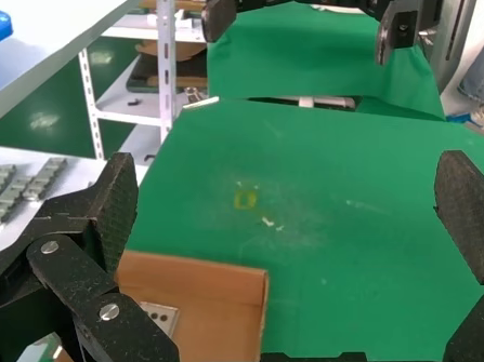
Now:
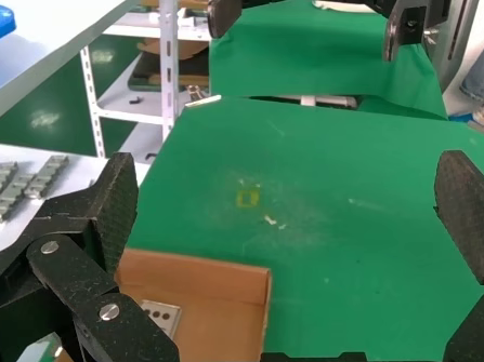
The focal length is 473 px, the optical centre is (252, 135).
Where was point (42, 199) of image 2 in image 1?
[41, 200]
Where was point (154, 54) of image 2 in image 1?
[152, 56]
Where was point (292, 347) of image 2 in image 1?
[290, 347]
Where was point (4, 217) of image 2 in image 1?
[3, 220]
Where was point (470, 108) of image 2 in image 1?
[468, 109]
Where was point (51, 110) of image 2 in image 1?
[50, 112]
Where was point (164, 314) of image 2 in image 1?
[161, 316]
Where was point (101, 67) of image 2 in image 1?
[99, 69]
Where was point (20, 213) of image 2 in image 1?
[18, 215]
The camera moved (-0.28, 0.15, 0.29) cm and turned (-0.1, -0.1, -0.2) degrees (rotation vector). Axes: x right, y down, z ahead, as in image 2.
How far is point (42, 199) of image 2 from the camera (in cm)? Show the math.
Match in image 1: (41, 200)
Lens distortion: small
Without the rotation = (41, 200) rotated by (0.1, 0.1, 0.2) degrees = (42, 198)
Disparity in y = 198 - 199 = -1 px, too small to triangulate
Depth by eye ~ 83.8 cm
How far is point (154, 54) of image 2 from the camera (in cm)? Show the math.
Match in image 1: (152, 56)
Lens distortion: small
Without the rotation = (152, 56) rotated by (0.1, 0.1, 0.2) degrees = (153, 55)
Disparity in x = 153 - 154 = -1 px, too small to triangulate
Depth by eye ~ 215.0 cm
